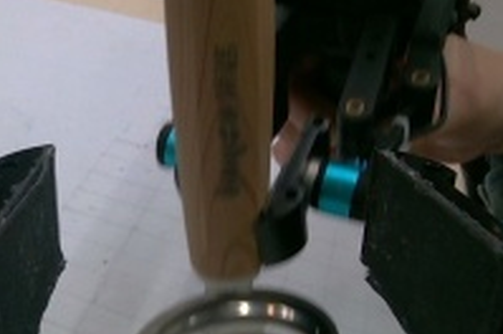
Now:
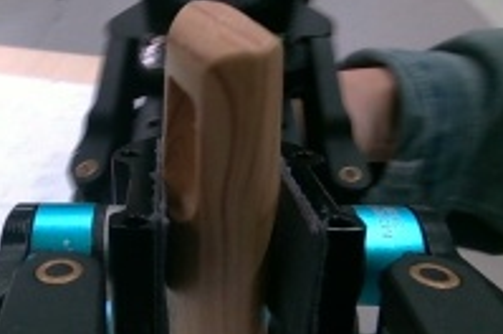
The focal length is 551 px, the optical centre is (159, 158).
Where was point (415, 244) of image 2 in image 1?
on the gripper
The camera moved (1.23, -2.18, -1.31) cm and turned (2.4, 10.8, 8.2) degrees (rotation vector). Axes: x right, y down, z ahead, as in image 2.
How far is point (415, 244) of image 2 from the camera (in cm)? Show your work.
Match in image 1: it moves with the camera, so can't triangulate
Depth by eye ≈ 8.1 cm
